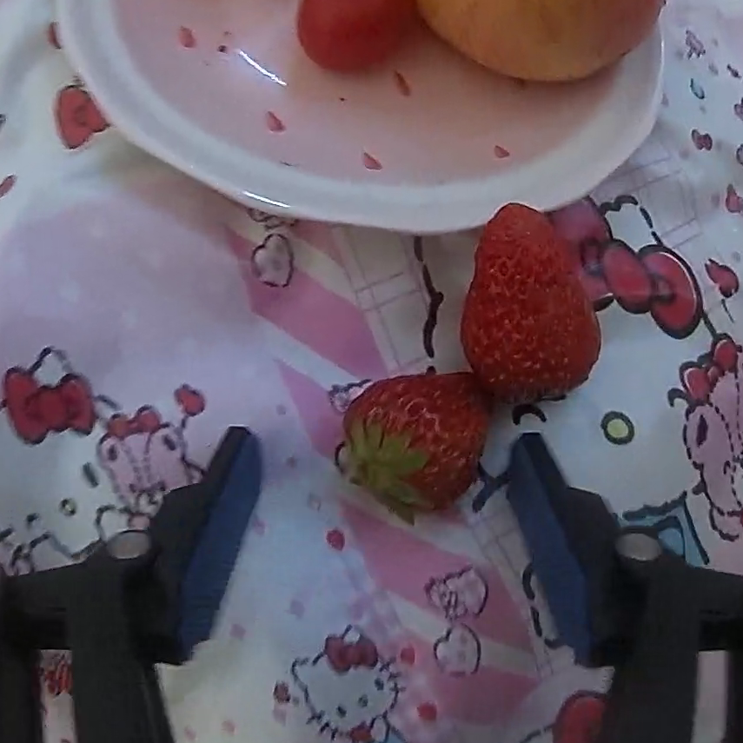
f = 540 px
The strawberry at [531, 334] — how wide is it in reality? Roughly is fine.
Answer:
about 29 millimeters
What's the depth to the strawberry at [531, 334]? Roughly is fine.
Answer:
about 115 millimeters
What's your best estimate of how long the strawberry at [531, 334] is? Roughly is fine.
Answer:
about 43 millimeters
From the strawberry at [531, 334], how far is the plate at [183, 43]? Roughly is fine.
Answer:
about 128 millimeters
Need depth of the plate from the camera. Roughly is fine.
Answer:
about 140 millimeters
